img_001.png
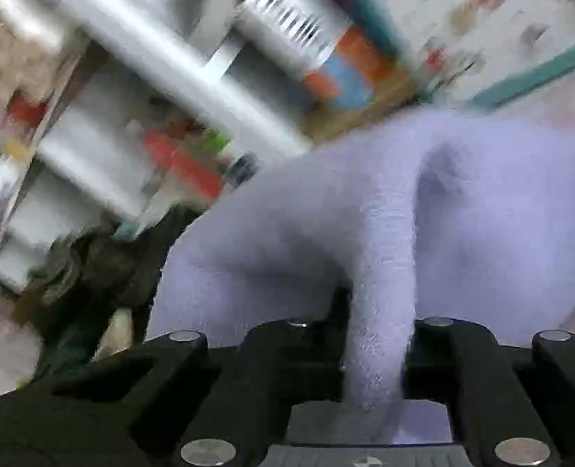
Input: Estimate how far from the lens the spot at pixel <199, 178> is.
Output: ~65.4 cm
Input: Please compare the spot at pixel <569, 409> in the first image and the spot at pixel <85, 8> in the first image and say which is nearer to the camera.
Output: the spot at pixel <569, 409> in the first image
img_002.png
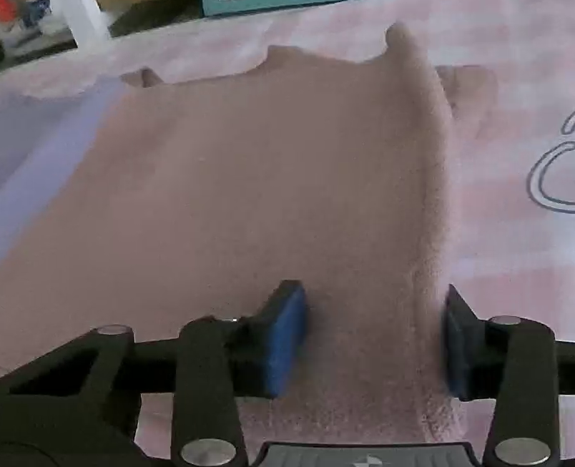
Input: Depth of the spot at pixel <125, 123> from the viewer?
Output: ~25.9 cm
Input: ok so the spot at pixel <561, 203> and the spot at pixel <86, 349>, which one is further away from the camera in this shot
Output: the spot at pixel <561, 203>
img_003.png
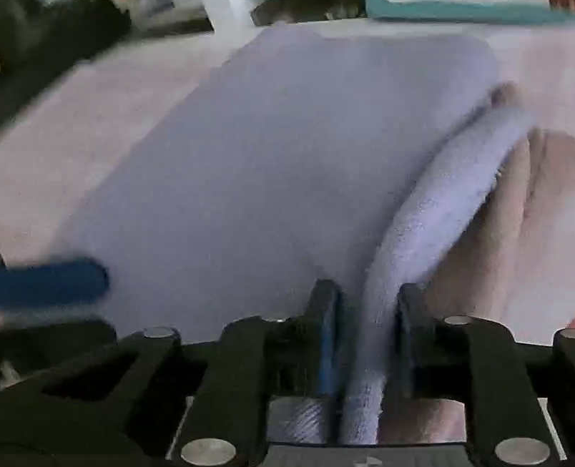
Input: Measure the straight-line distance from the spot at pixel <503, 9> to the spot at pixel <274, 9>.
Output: ~26.7 cm
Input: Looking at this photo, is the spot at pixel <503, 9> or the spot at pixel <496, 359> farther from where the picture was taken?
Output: the spot at pixel <503, 9>
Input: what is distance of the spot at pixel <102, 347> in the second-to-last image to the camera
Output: ~9.0 cm
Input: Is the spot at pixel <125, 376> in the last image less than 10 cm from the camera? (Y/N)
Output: Y
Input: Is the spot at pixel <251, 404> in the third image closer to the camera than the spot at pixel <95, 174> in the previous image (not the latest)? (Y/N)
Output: Y
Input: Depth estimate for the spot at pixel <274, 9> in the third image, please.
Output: ~52.1 cm
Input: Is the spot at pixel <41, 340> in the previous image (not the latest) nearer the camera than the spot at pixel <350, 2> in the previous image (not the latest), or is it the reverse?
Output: the spot at pixel <41, 340> in the previous image (not the latest)
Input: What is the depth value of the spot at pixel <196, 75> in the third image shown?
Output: ~45.3 cm
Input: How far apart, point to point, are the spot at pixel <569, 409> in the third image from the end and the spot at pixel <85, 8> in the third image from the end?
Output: ~50.3 cm
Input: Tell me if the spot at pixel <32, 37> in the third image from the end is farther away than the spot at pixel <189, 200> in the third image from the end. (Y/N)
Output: N
